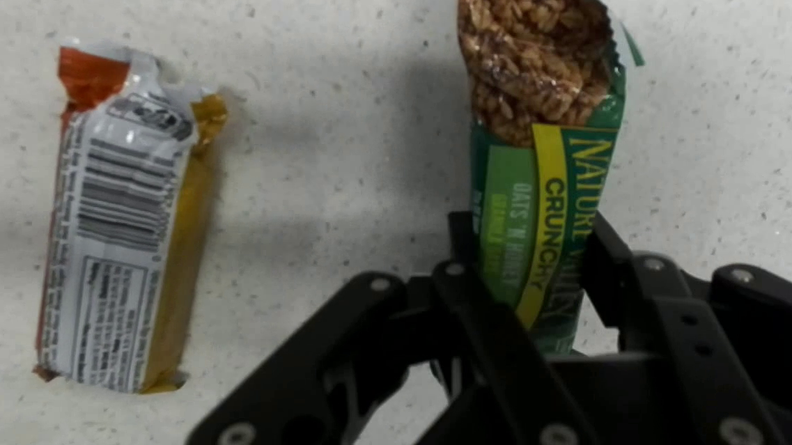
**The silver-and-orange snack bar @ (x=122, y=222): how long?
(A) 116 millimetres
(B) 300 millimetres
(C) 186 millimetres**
A

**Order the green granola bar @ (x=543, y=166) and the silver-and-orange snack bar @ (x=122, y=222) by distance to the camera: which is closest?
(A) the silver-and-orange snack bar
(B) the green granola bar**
B

